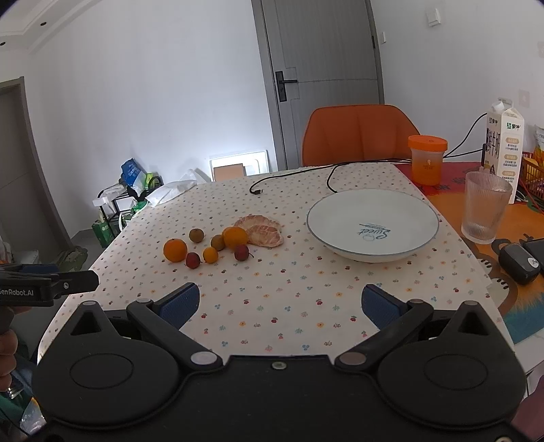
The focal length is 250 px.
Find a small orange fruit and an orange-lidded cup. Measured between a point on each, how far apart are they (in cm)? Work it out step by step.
Small orange fruit: pixel (174, 249), depth ≈ 38.9 cm
Orange-lidded cup: pixel (427, 149), depth ≈ 48.2 cm
Gap in the image plane ≈ 54.5 cm
Depth gap = 48.2 - 38.9 = 9.3 cm
Distance = √(gap in the image plane² + depth gap²) = √(54.5² + 9.3²) = 55.3 cm
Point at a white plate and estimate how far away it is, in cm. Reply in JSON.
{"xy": [365, 224], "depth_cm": 40.7}
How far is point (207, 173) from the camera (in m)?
1.981
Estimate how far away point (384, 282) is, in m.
0.294
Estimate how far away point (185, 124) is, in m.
1.786
